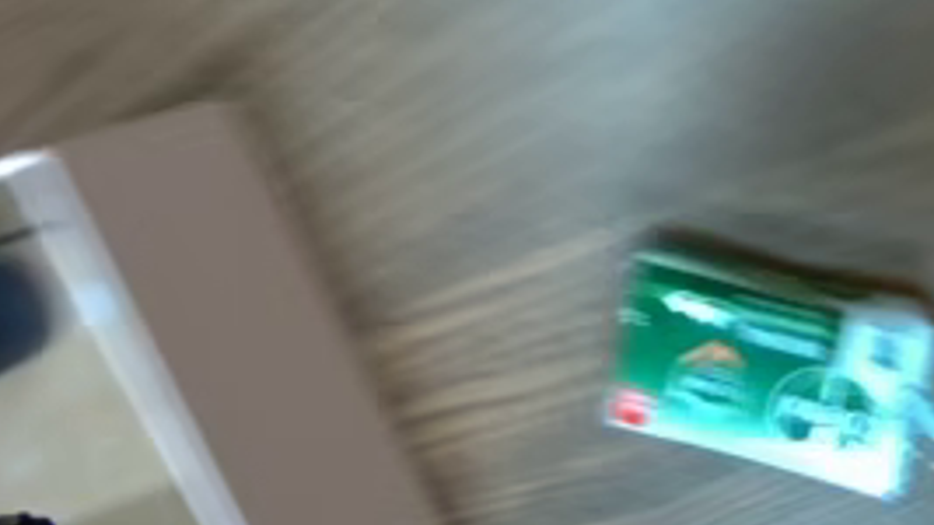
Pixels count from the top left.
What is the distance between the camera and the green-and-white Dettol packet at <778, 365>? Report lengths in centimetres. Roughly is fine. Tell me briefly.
Looking through the camera, the green-and-white Dettol packet at <778, 365> is about 32 centimetres away.
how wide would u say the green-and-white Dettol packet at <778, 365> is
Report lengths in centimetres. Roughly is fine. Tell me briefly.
The real width of the green-and-white Dettol packet at <778, 365> is roughly 5 centimetres.
